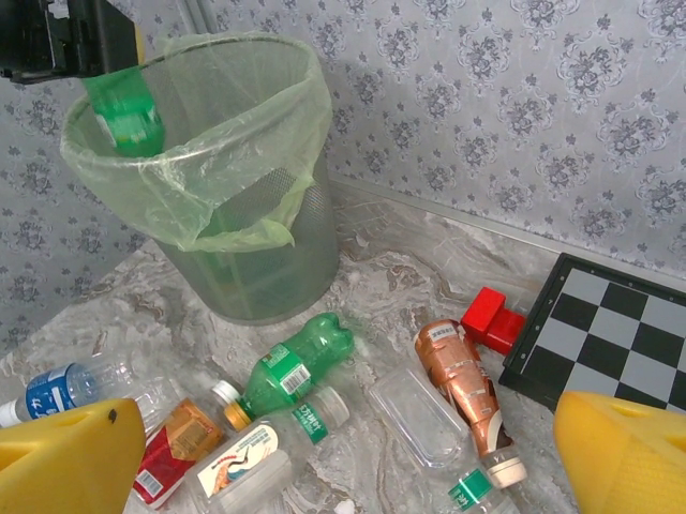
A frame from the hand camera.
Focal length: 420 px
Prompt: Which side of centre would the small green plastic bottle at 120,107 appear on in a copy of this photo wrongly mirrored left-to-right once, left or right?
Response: Right.

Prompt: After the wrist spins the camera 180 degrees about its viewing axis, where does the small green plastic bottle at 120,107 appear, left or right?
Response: Right.

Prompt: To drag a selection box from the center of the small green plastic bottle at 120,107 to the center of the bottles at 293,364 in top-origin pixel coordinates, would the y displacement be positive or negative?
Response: Positive.

